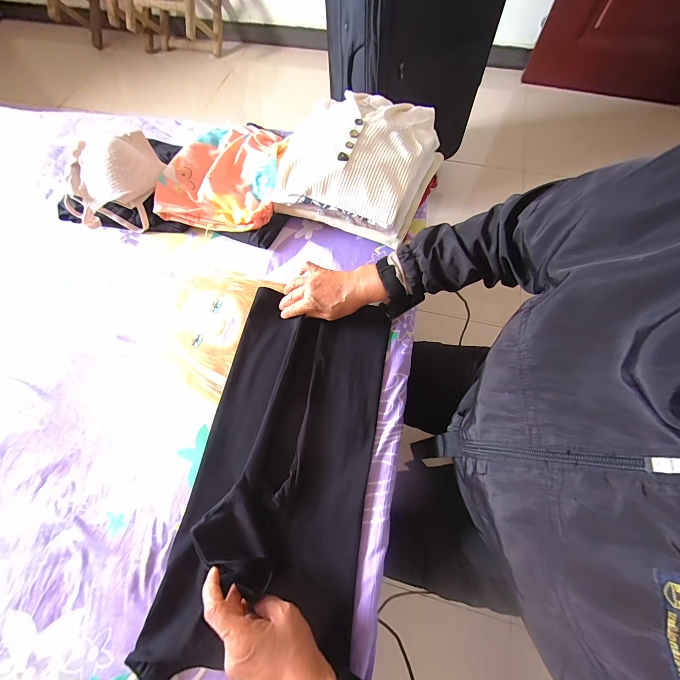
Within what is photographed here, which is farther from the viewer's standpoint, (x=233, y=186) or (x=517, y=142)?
(x=517, y=142)

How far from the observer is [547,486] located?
20.6cm

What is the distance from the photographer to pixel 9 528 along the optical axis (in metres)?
0.41

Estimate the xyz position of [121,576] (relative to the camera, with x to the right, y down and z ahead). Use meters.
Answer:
(-0.278, 0.301, 0.387)

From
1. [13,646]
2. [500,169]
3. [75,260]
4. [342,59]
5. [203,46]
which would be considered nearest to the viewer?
[13,646]

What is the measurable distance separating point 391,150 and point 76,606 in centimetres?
78.4

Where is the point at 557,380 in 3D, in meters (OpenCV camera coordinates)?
(0.158, 0.029, 0.221)

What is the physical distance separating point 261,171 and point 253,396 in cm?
43.4

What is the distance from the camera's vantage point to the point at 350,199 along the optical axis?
1.629 ft

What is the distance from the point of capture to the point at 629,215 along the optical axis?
0.20 m

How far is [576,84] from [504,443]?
6.725 ft

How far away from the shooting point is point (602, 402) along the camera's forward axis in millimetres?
197

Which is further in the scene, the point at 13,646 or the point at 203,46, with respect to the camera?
the point at 203,46

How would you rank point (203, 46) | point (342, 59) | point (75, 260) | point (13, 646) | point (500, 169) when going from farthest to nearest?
1. point (203, 46)
2. point (500, 169)
3. point (342, 59)
4. point (75, 260)
5. point (13, 646)

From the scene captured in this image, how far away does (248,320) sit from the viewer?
529 millimetres

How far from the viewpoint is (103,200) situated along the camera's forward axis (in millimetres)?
560

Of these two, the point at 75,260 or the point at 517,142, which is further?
the point at 517,142

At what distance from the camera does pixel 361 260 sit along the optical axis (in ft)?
1.90

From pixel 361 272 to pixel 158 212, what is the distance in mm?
421

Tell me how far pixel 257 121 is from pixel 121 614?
2813mm

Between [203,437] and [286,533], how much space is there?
17.8 centimetres

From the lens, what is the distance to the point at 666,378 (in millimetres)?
163

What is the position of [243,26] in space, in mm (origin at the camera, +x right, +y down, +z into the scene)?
(-529, -1718, 1668)
